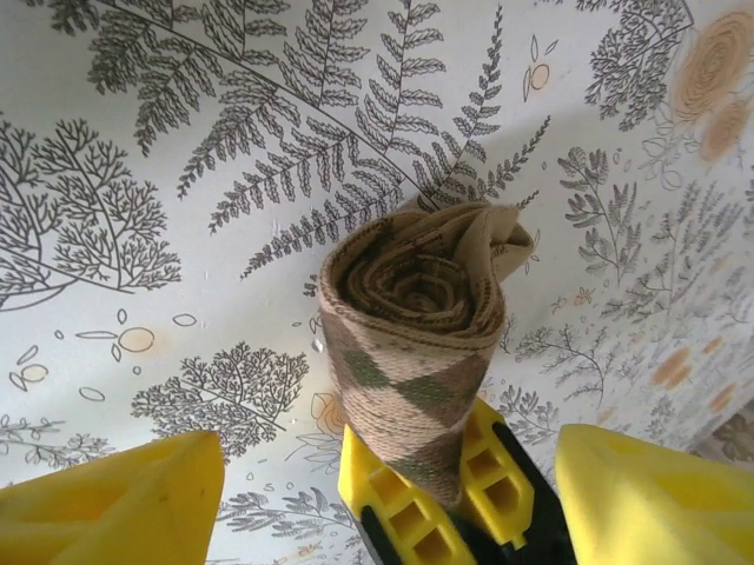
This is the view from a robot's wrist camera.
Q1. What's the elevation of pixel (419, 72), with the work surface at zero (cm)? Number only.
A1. 0.0

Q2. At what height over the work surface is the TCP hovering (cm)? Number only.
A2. 6.7

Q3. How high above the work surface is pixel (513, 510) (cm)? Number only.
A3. 7.1

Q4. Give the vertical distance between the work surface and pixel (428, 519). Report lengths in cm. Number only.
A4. 6.0

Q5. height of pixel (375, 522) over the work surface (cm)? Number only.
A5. 5.3

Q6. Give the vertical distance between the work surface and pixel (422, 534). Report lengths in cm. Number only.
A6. 6.3

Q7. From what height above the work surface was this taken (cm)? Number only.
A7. 11.3

